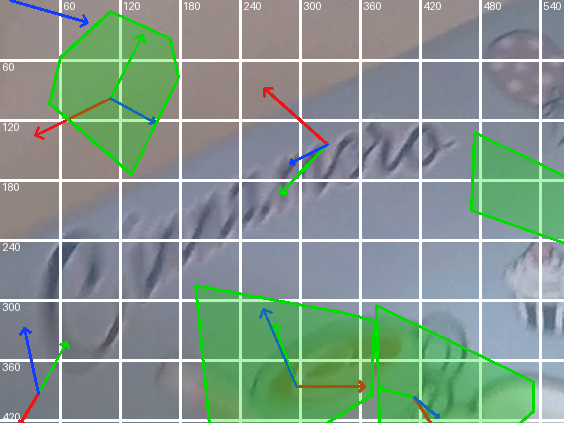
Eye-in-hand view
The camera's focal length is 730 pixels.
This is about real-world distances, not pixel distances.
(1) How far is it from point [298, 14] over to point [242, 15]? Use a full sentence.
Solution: The estimated distance from point [242, 15] to point [298, 14] is 1.8 cm.
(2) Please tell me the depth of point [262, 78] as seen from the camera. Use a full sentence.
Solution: The estimated depth of point [262, 78] from the camera is 22.8 cm.
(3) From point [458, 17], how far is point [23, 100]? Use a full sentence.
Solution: The distance separating point [458, 17] and point [23, 100] is roughly 14.2 cm.
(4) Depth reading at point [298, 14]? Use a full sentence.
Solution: Point [298, 14] sits 23.7 cm from the camera.
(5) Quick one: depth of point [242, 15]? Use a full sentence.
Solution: The depth of point [242, 15] is 23.5 cm.
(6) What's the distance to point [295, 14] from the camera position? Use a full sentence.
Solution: In camera coordinates, point [295, 14] has a depth of 23.7 cm.
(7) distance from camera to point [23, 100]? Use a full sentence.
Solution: The distance between the lens and point [23, 100] is 22.0 cm.
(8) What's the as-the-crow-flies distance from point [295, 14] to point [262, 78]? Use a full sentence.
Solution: The Euclidean distance from point [295, 14] to point [262, 78] measures 2.6 cm.
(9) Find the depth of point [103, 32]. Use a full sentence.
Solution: Point [103, 32] sits 22.9 cm from the camera.
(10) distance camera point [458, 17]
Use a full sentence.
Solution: In this image, the depth of point [458, 17] is roughly 24.2 cm.
